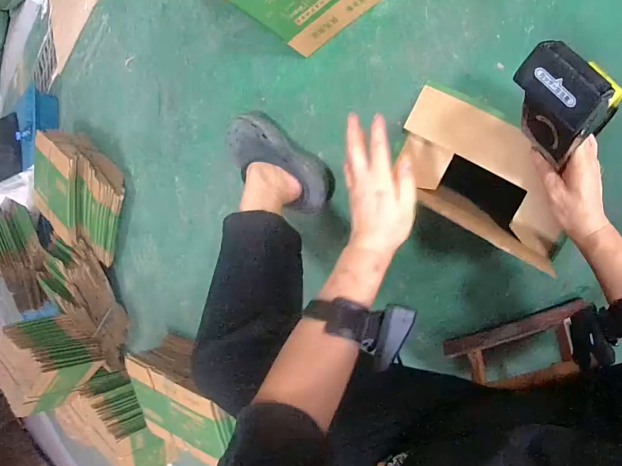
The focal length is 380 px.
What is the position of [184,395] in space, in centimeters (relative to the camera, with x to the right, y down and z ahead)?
(-31.4, 39.5, 82.5)

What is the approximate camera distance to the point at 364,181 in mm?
376

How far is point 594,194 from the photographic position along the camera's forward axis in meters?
0.286

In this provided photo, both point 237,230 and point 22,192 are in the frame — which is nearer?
point 237,230

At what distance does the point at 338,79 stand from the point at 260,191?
0.254m

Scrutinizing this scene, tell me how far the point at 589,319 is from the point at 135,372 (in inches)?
40.38

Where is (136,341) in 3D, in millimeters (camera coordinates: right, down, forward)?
(-641, 404, 1247)

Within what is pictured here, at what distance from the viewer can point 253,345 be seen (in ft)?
1.389

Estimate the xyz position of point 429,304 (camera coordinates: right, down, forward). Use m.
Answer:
(0.215, 0.136, 0.668)

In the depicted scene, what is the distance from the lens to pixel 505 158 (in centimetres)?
36.3

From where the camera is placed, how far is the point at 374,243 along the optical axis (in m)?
0.365

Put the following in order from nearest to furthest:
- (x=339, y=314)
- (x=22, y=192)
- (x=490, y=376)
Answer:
(x=339, y=314), (x=490, y=376), (x=22, y=192)

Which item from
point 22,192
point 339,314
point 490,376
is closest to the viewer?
point 339,314

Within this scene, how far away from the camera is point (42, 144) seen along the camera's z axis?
99.6 cm

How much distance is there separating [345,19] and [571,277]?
0.613 metres

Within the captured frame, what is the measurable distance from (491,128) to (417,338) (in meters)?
0.451

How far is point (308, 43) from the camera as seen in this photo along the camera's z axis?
0.654 m

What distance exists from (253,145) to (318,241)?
0.222 metres

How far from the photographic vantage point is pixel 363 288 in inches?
14.01

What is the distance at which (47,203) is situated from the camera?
1055 mm

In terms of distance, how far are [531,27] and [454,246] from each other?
40.8 cm
